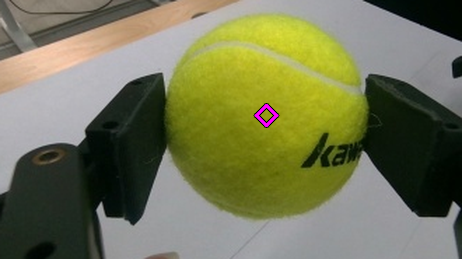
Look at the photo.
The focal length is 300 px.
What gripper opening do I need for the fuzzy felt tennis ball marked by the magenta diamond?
Roughly 5.4 cm

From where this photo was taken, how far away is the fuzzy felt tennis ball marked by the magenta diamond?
Roughly 6.6 cm

